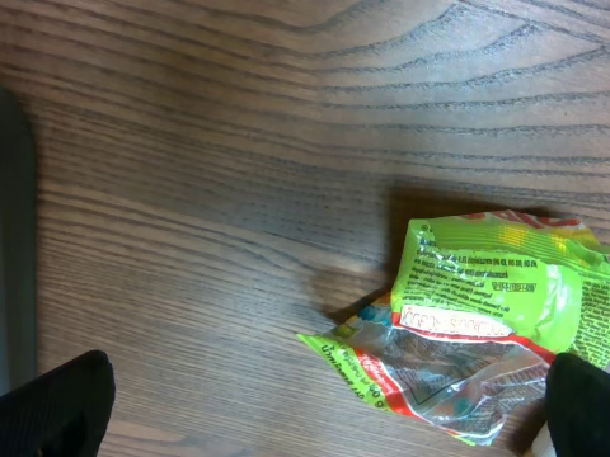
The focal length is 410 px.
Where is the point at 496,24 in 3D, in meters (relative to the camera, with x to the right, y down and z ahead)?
(0.080, -0.085, 0.167)

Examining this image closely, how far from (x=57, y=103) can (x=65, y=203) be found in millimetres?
53

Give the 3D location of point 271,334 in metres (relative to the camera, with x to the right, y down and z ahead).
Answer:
(-0.020, 0.063, 0.244)

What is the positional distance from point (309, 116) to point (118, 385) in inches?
8.49

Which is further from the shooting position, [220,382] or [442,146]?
[220,382]

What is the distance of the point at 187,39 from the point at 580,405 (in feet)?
0.63

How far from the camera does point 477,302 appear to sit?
16.3cm

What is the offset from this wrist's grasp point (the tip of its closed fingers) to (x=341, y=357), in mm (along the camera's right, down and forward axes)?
(14, 29, 106)

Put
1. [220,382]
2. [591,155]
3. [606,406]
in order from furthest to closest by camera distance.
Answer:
[220,382], [591,155], [606,406]

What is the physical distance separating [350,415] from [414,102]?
7.72 inches

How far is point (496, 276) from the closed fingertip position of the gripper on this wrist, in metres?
0.10

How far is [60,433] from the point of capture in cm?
8.2

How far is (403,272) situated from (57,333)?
8.65 inches

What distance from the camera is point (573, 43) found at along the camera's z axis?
167 mm

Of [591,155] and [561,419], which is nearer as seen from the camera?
[561,419]

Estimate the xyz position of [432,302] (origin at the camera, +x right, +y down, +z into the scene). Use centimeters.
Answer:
(5.4, 3.1, 17.2)

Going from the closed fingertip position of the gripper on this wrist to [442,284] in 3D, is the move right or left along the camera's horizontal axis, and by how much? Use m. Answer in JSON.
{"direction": "right", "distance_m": 0.052}

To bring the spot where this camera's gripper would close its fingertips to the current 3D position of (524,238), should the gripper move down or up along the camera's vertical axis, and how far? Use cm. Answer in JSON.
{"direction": "up", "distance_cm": 3.0}

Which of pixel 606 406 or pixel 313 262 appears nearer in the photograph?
pixel 606 406

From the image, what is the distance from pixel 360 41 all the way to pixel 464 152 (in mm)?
69

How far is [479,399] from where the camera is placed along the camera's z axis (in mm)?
198

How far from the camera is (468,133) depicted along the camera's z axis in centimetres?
18.6

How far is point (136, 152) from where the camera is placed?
209mm

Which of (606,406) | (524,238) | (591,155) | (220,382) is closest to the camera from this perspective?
(606,406)

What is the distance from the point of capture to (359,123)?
19.0 cm

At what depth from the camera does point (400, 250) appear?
0.21 meters

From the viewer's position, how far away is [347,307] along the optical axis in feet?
0.76
